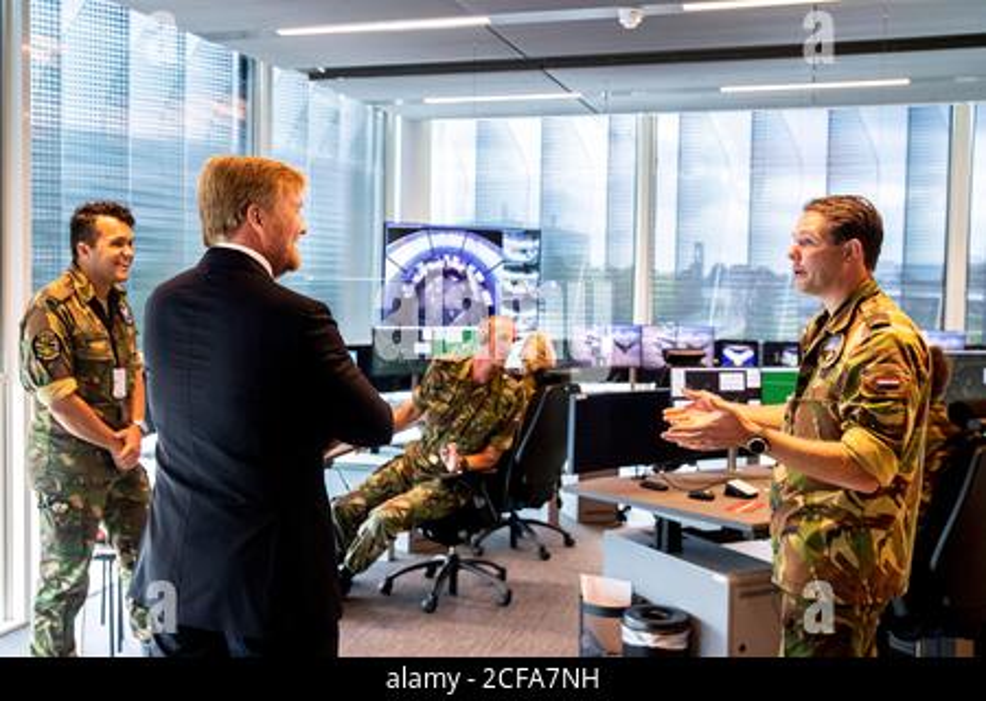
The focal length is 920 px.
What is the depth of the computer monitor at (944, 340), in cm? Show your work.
Opposite edges: (923, 335), (965, 338)
Physical size ≈ 25.7 cm
Size in the image = sqrt((965 - 923)^2 + (338 - 335)^2) = 42 px
Depth = focal length * physical size / size in the image = 920 * 25.7 / 42 = 563.0 cm
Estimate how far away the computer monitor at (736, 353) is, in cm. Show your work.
Opposite edges: (713, 353), (759, 354)
Physical size ≈ 29.4 cm
Size in the image = sqrt((759 - 713)^2 + (354 - 353)^2) = 46 px
Depth = focal length * physical size / size in the image = 920 * 29.4 / 46 = 588.0 cm
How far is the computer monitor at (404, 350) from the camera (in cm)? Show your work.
Opposite edges: (371, 351), (429, 351)
Physical size ≈ 32.7 cm
Size in the image = 429 - 371 = 58 px
Depth = focal length * physical size / size in the image = 920 * 32.7 / 58 = 518.7 cm
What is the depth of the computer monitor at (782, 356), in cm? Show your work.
Opposite edges: (760, 353), (799, 353)
Physical size ≈ 24.2 cm
Size in the image = 799 - 760 = 39 px
Depth = focal length * physical size / size in the image = 920 * 24.2 / 39 = 570.9 cm
